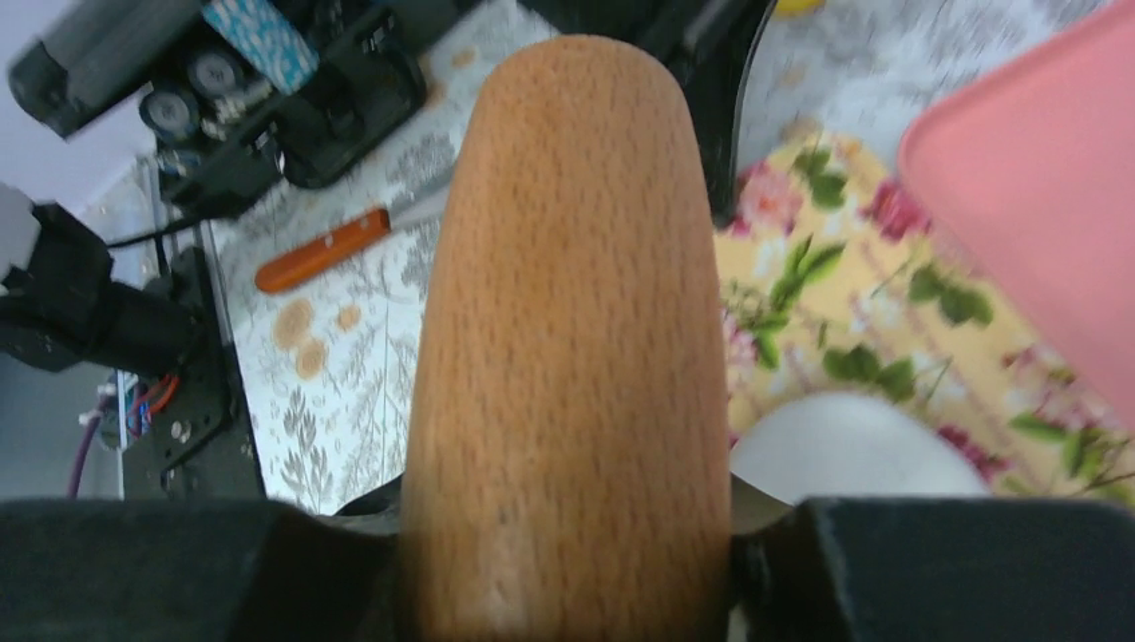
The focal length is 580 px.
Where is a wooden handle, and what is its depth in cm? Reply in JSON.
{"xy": [565, 542], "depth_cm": 5.0}
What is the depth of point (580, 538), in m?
0.050
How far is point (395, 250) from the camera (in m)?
0.402
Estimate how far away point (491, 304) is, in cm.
5.7
